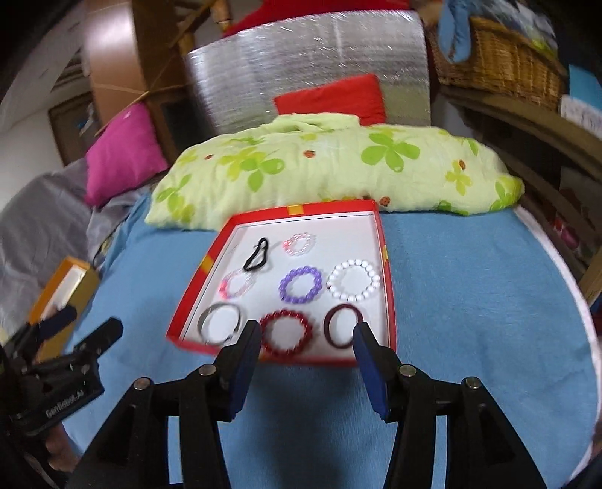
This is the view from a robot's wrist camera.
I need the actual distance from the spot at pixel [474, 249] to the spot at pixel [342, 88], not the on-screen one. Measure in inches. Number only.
29.1
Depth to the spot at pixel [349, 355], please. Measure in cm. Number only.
21.9
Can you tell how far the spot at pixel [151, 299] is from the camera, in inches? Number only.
13.6
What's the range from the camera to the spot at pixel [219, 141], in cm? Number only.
51.9
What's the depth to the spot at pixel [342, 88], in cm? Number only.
66.1
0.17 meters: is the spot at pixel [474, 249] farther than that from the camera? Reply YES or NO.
YES
